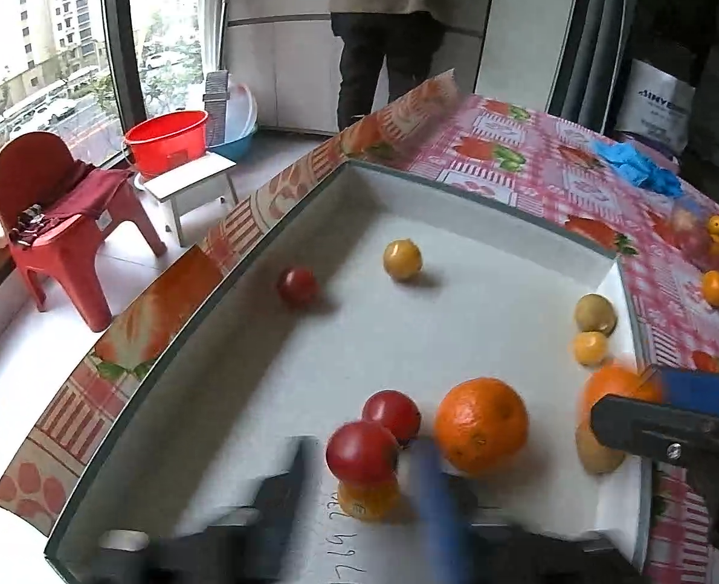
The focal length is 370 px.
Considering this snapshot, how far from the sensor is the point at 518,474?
0.466 feet

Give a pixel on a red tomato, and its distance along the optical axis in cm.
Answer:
[362, 452], 10.7 cm

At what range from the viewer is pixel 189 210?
45.44 inches

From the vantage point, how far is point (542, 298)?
0.744ft

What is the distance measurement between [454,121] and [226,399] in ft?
1.557

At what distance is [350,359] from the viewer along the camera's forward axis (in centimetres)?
18.2

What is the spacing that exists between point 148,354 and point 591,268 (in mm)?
287

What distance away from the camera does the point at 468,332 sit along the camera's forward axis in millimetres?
200

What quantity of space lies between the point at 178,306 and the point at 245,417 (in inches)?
2.76

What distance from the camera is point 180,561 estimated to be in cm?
5.7

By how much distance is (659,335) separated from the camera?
21.6 cm

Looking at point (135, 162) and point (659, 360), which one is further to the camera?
point (135, 162)

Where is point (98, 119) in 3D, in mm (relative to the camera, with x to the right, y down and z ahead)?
(-1188, -857, 1281)

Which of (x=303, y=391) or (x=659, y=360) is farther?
(x=659, y=360)

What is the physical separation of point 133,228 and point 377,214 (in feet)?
4.294

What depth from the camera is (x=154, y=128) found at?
127.1 centimetres

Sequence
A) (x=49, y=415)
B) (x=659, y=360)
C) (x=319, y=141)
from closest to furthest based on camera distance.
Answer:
(x=49, y=415) → (x=659, y=360) → (x=319, y=141)

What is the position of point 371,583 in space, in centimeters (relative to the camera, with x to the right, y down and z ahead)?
(0.4, 10.7, 10.7)
